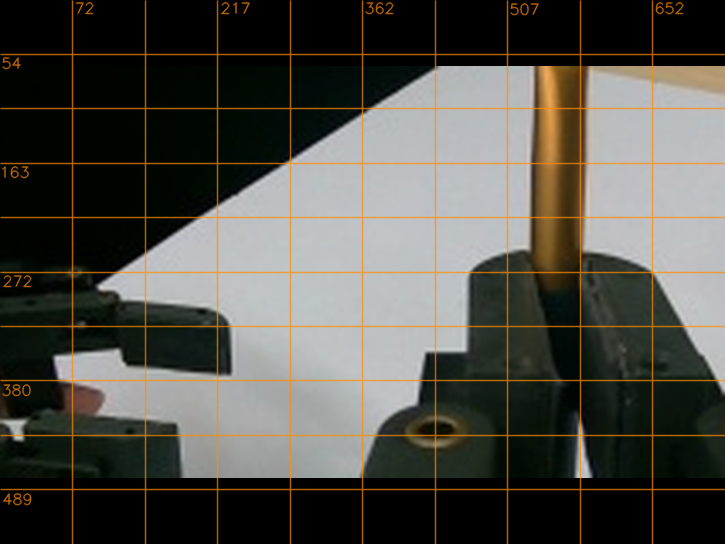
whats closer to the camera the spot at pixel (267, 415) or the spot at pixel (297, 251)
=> the spot at pixel (267, 415)
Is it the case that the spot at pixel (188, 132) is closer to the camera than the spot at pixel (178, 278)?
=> no
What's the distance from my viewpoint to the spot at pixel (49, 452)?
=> 8.6 inches
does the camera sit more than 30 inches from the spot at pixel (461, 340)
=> no
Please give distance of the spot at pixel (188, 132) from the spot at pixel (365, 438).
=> 40.5 inches
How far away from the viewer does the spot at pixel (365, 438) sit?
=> 13.4 inches
